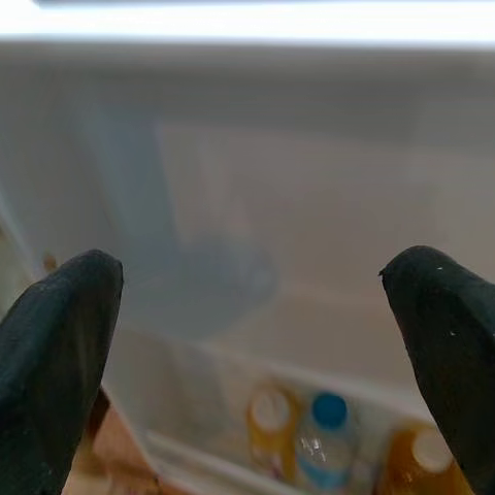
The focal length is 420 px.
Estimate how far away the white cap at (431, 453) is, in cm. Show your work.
Real size ≈ 3.4 cm
Edge pixels: (421, 432), (441, 471)
Size in pixels = sqrt((441 - 421)^2 + (471 - 432)^2) = 44 px
Distance from the camera = focal length * real size / size in pixels = 420 * 3.4 / 44 = 32.5 cm
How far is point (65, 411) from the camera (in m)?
0.069
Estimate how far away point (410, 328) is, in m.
0.090
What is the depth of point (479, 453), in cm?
6.9
